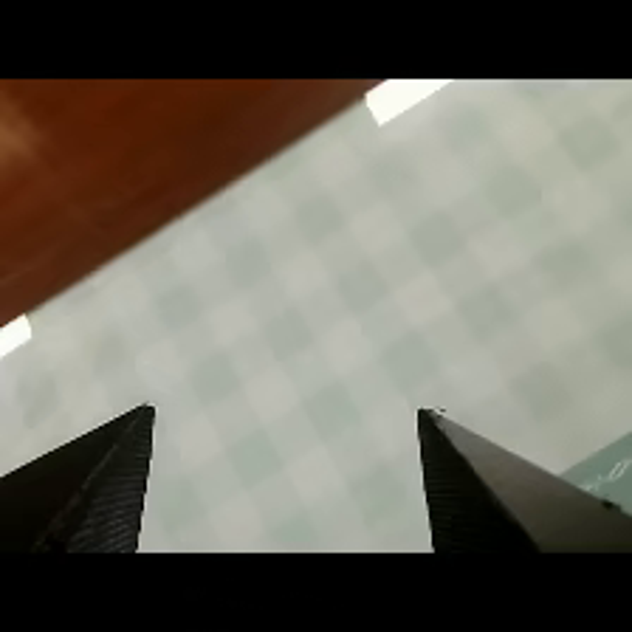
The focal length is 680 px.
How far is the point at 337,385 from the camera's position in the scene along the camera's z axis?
1.959 feet

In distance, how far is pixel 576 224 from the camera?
1.941 ft

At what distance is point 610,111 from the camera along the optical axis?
61.0 centimetres

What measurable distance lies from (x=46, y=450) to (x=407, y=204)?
406 millimetres

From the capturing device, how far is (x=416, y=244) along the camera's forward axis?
0.616m

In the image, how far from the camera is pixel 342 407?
0.591 m

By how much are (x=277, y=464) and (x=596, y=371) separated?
0.277 m

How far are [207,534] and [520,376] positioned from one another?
0.298m

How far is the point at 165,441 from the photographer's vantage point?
61.4 cm

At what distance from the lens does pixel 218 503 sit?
1.930 feet

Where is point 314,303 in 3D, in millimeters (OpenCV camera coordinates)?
(18, -22, 621)

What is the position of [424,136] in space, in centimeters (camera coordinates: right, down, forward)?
(12.4, -18.1, 64.3)

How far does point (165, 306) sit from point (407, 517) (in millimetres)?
296

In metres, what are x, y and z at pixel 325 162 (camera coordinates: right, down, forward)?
(0.030, -0.160, 0.658)

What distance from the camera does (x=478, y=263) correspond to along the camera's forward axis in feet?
1.970

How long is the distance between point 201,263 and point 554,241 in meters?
0.323

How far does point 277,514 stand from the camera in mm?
576

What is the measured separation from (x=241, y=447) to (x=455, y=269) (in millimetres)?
247
